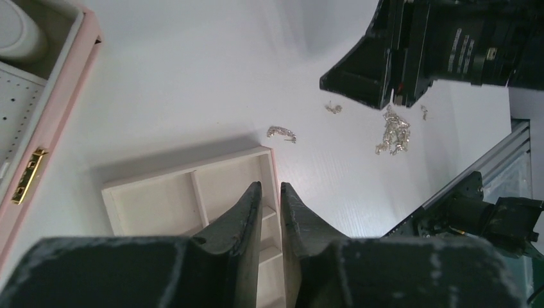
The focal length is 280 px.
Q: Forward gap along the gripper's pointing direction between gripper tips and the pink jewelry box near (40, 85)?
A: 6.1 centimeters.
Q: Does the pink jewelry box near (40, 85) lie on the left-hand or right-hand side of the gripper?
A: Left.
